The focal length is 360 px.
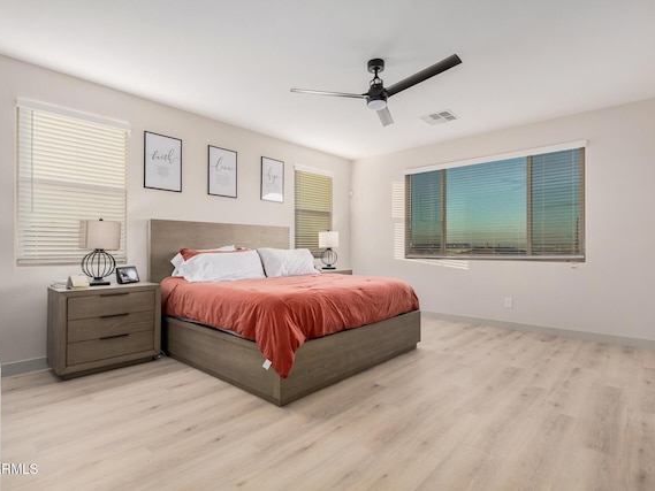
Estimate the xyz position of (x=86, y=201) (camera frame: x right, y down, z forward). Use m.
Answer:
(-2.21, -0.40, 3.33)

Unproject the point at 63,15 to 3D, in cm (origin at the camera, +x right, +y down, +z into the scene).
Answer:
(-171, -150, 235)

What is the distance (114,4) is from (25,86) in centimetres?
139

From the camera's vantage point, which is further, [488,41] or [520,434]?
[488,41]

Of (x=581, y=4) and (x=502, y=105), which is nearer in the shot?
(x=581, y=4)

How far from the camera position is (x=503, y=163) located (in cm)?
472

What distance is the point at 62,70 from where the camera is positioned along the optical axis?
10.2 ft

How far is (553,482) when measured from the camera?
5.34 ft

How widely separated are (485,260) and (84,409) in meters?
4.49

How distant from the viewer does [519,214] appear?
4641mm

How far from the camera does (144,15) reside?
2352 millimetres

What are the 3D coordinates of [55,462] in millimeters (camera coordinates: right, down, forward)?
(-1296, 1038, 1726)

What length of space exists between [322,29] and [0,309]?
325 centimetres

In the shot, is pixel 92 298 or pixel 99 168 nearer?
pixel 92 298

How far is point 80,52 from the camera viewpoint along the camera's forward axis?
9.16ft

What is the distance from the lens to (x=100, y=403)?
237cm

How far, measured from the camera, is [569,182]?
424 cm

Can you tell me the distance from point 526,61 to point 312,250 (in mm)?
3619

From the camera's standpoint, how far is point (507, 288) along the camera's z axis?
15.1 ft

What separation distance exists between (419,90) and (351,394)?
109 inches

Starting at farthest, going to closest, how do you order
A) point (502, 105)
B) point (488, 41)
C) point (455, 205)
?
point (455, 205)
point (502, 105)
point (488, 41)

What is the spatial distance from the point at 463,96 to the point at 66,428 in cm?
408

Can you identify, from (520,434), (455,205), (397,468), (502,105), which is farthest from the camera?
(455,205)
